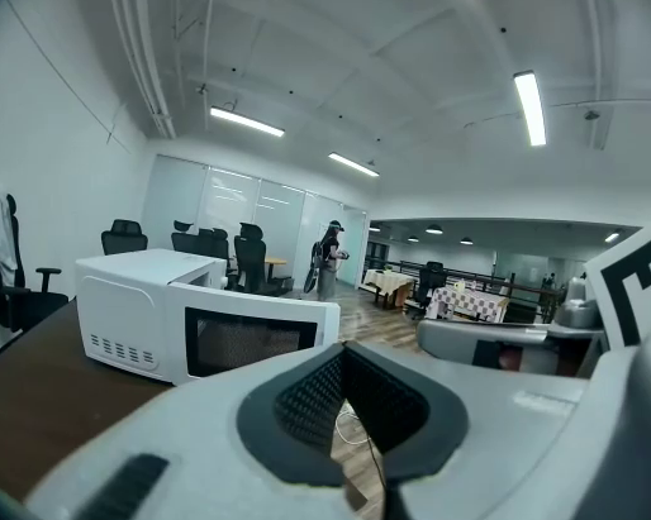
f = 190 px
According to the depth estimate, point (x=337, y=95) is 2.72 meters from the camera.
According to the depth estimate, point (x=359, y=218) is 5.35 meters from the camera.
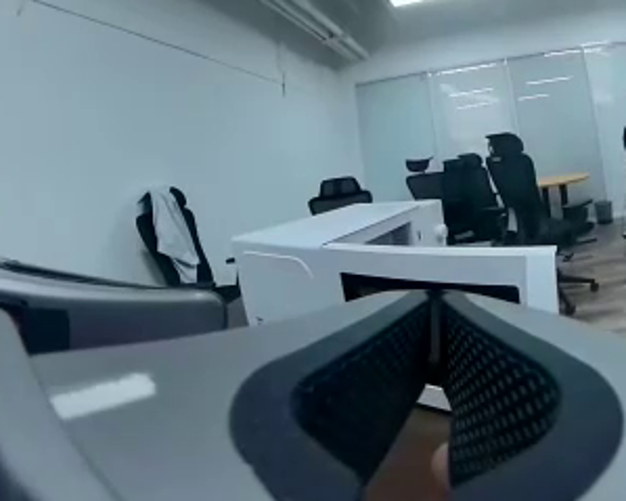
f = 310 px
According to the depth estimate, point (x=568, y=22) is 2.40 meters from the camera.
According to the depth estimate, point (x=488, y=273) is 0.33 meters from the camera.
